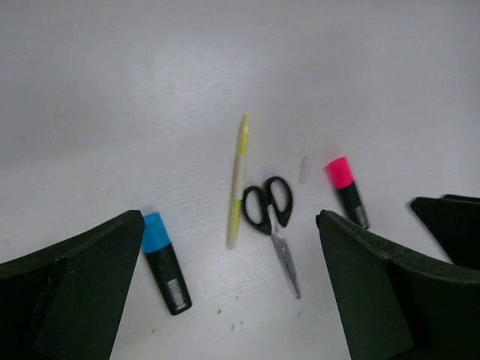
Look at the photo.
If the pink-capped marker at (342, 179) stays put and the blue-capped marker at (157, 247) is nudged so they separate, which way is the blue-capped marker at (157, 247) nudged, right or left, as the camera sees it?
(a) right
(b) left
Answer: (b)
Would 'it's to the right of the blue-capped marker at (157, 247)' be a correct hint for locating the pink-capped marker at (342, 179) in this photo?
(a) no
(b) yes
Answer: (b)
